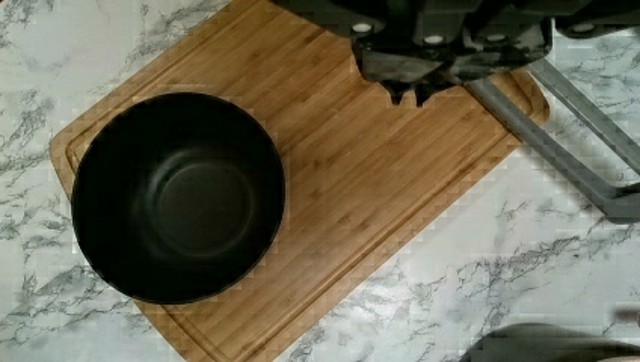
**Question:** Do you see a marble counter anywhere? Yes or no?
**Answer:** Yes.

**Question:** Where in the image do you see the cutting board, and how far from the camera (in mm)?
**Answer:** x=363, y=174, 434 millimeters

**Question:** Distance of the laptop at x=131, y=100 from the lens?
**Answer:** Not in this picture.

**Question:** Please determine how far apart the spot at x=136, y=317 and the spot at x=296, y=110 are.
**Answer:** 243 millimeters.

